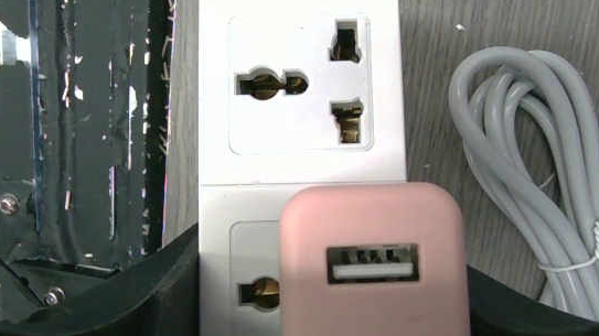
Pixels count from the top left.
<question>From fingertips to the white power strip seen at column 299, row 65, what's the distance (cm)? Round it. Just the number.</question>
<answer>6</answer>
